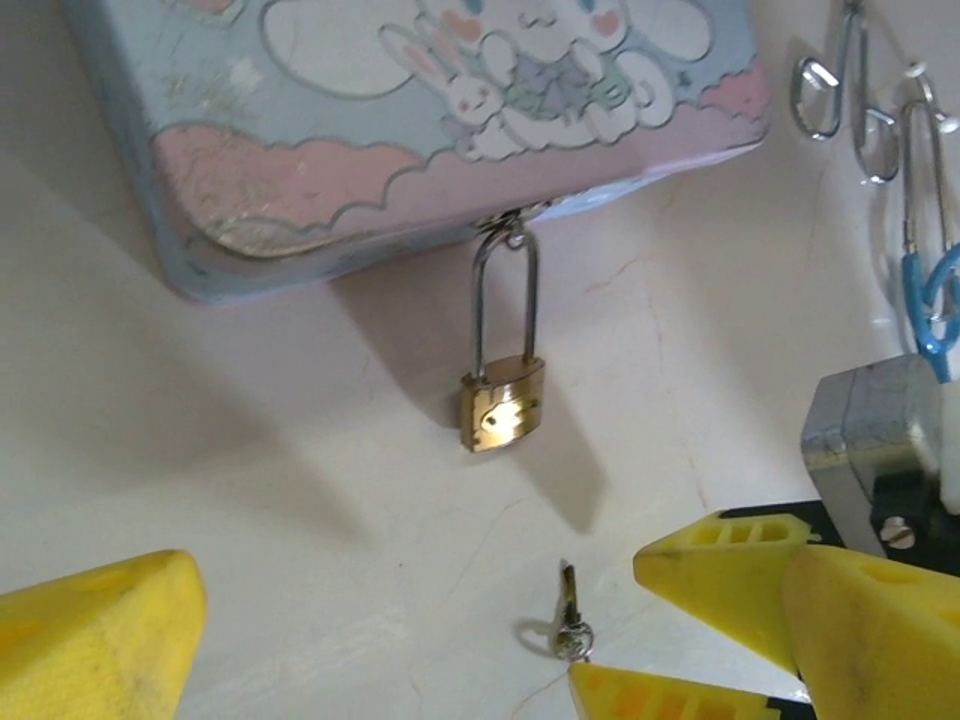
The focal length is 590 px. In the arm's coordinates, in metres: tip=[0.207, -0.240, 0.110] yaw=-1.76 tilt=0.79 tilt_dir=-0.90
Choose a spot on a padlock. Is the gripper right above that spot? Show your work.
Padlock: pixel (503, 408)
Going straight down, the gripper lands at: (313, 512)
Gap right in the picture ~ 0.055 m
Gap up in the picture ~ 0.031 m
Picture right, in the arm's axes = (cos(yaw), sin(yaw)) = (cos(-1.76), sin(-1.76)) = (-0.188, -0.982)
Picture up, in the arm's axes = (-sin(yaw), cos(yaw)) = (0.982, -0.188)
Move = gap right * picture right + gap up * picture up = 0.055 * (-0.188, -0.982) + 0.031 * (0.982, -0.188) = (0.020, -0.060) m
Target = tip + move = (0.207, -0.240) + (0.020, -0.060) = (0.227, -0.300) m
Distance to move = sqrt(0.020**2 + (-0.060)**2) = 0.063 m
Lined up (within 0.02 m)? 0.063 >= 0.02, so no
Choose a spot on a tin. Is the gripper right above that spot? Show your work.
Tin: pixel (375, 150)
Going straight down, the gripper lands at: (313, 512)
Gap right in the picture ~ -0.012 m (measured parallel to the ground, though from here the point appears right of the landing spot)
Gap up in the picture ~ 0.077 m
Picture right, in the arm's axes = (cos(yaw), sin(yaw)) = (cos(-1.76), sin(-1.76)) = (-0.188, -0.982)
Picture up, in the arm's axes = (-sin(yaw), cos(yaw)) = (0.982, -0.188)
Move = gap right * picture right + gap up * picture up = -0.012 * (-0.188, -0.982) + 0.077 * (0.982, -0.188) = (0.078, -0.003) m
Target = tip + move = (0.207, -0.240) + (0.078, -0.003) = (0.285, -0.243) m
Distance to move = sqrt(0.078**2 + (-0.003)**2) = 0.078 m
Lined up (within 0.02 m)? 0.078 >= 0.02, so no
